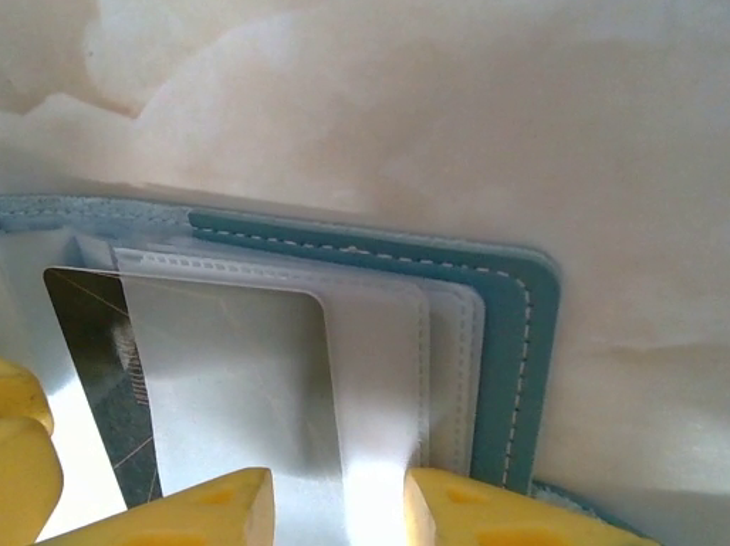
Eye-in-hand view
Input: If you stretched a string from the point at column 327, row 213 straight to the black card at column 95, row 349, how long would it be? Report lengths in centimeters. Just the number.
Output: 5.8
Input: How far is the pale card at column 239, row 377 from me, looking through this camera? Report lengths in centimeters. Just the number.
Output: 9.6
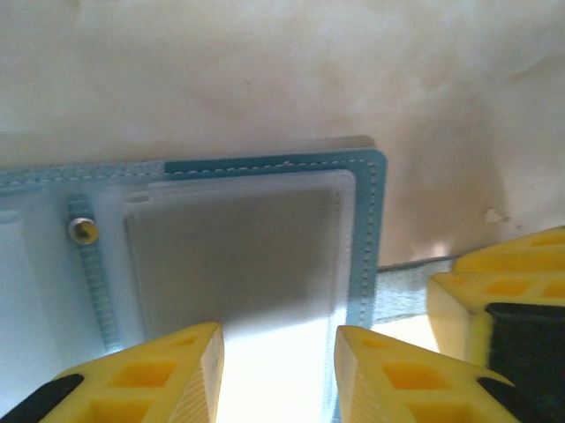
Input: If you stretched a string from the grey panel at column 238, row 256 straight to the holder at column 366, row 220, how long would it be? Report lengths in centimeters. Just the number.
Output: 3.9
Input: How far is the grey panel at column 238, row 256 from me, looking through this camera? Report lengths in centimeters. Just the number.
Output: 9.7
